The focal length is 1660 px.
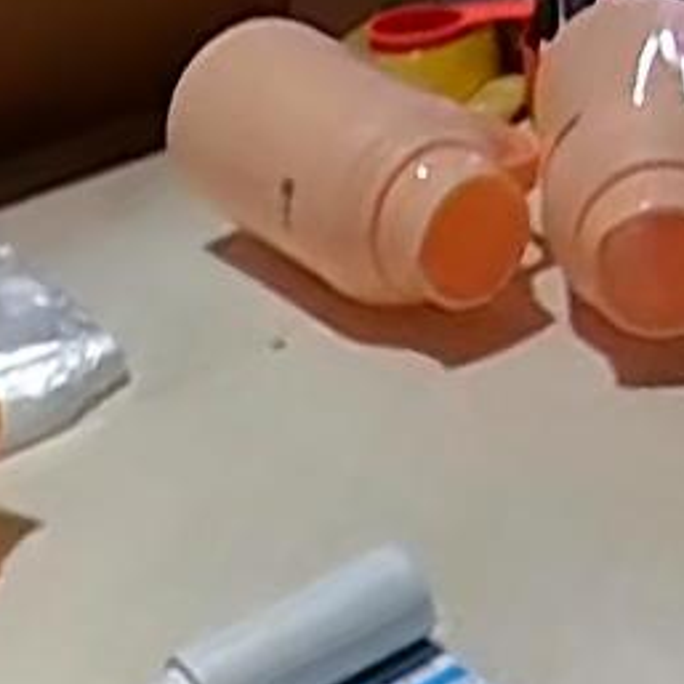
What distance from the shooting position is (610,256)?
88.0 cm

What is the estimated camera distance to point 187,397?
3.088 feet

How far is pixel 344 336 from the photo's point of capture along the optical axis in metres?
1.001

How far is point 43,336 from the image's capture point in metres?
0.970

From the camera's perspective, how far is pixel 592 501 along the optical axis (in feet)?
2.659

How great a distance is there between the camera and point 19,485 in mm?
883

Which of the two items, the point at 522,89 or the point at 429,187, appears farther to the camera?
the point at 522,89

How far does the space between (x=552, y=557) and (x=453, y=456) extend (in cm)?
9.4

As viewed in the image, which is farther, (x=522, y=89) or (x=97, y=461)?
(x=522, y=89)

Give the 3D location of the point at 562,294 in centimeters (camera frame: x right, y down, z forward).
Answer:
(13.1, -2.9, 98.2)

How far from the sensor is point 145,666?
742 mm

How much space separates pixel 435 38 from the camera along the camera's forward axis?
1284 mm

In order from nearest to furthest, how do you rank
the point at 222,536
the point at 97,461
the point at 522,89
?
the point at 222,536 < the point at 97,461 < the point at 522,89

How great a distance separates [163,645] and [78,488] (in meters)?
0.145

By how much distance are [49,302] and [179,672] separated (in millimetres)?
370

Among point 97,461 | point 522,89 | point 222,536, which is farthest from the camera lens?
point 522,89

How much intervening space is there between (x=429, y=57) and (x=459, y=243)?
395 millimetres

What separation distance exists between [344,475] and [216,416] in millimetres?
104

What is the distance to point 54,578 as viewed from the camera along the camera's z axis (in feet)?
2.657

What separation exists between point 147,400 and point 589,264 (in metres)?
0.261

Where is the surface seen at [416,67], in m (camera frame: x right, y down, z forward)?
(0.058, -0.211, 1.295)

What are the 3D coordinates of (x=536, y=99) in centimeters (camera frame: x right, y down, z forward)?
(13.6, -16.9, 116.5)

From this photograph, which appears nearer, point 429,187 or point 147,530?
point 147,530
